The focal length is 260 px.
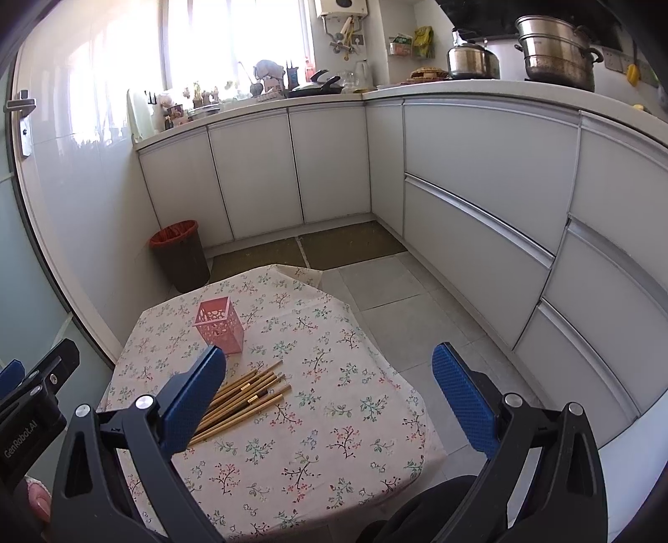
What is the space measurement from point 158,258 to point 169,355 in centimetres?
74.2

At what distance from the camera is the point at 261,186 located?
1.233 metres

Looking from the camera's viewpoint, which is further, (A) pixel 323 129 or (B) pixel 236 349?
(A) pixel 323 129

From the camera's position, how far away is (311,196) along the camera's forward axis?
4.404 ft

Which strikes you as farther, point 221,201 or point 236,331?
point 221,201

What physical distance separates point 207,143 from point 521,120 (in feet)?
4.095

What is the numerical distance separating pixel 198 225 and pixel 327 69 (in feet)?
4.460

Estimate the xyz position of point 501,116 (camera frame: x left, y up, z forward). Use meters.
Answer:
(-0.415, 0.384, 0.425)

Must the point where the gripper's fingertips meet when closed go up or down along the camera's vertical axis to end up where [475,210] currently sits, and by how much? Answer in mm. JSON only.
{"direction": "up", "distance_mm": 228}

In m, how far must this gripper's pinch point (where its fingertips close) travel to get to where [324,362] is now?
0.363

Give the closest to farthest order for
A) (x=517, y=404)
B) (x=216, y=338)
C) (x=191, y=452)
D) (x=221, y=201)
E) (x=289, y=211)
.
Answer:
(x=517, y=404)
(x=191, y=452)
(x=216, y=338)
(x=221, y=201)
(x=289, y=211)

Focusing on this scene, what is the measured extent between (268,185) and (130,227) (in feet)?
2.364

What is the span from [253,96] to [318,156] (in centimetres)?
79.5

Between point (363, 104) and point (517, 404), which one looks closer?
point (517, 404)

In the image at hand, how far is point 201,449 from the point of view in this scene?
0.322 metres

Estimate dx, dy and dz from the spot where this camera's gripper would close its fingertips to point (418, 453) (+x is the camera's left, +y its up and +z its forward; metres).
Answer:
(-0.132, -0.228, 0.170)

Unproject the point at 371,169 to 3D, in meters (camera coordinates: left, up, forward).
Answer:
(-0.229, 0.577, 1.300)

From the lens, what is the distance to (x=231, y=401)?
403 millimetres

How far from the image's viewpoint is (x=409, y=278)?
1.069 m

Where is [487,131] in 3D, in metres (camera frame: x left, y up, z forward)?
(-0.407, 0.373, 0.495)

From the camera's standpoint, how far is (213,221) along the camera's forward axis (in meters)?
1.261

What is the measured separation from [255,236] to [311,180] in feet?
1.436

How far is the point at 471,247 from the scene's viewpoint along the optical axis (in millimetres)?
711

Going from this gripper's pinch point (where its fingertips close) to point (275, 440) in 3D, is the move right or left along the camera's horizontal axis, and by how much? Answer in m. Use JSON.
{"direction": "left", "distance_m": 0.087}

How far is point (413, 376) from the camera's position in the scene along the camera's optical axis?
69.3 cm

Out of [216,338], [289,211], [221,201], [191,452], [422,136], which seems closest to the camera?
[191,452]

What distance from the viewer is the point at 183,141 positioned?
980 mm
